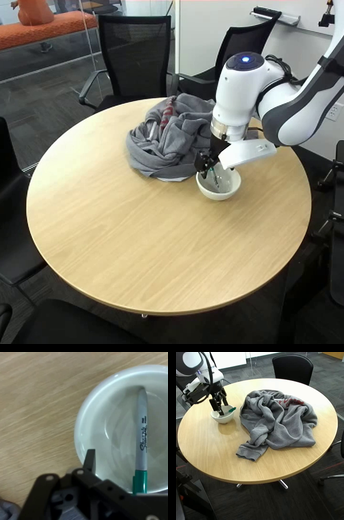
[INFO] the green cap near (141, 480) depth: 6.4 inches
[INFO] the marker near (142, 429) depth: 6.7 inches
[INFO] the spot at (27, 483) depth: 10.8 inches
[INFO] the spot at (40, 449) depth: 9.7 inches
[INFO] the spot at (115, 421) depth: 8.1 inches
